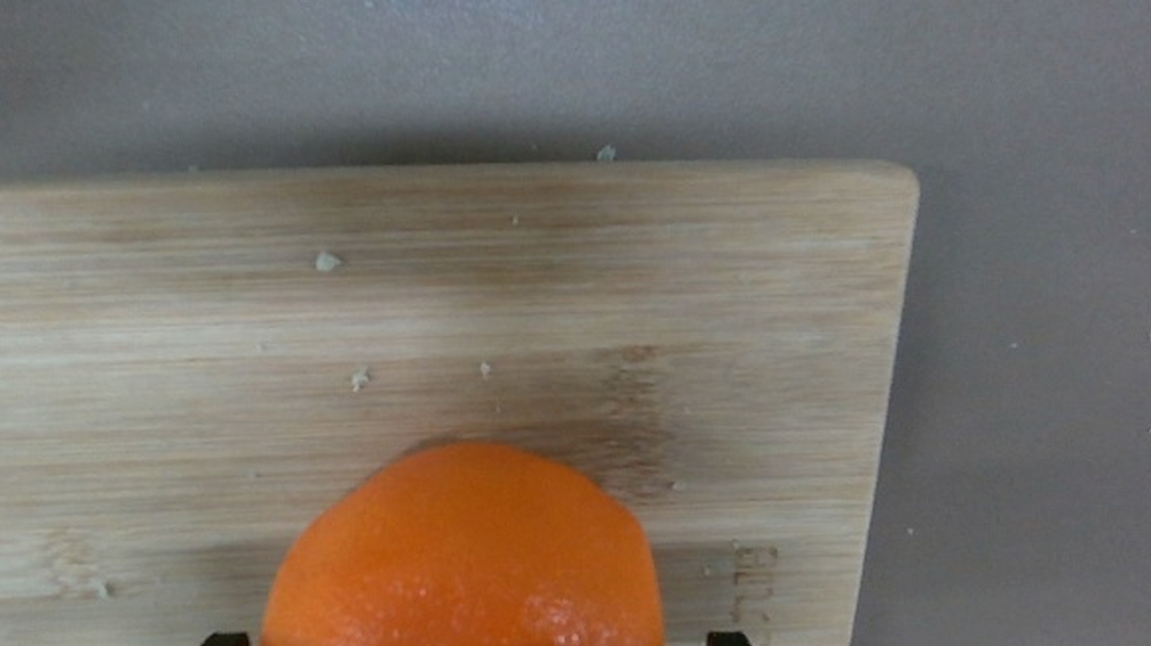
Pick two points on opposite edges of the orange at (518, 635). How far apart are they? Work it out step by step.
True size: about 6.7 cm
Opposite edges: (263, 635), (662, 635)
Apparent size = 662 - 263 = 399 px
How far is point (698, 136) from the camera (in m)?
0.156
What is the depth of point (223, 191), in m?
0.142
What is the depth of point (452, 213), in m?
0.145
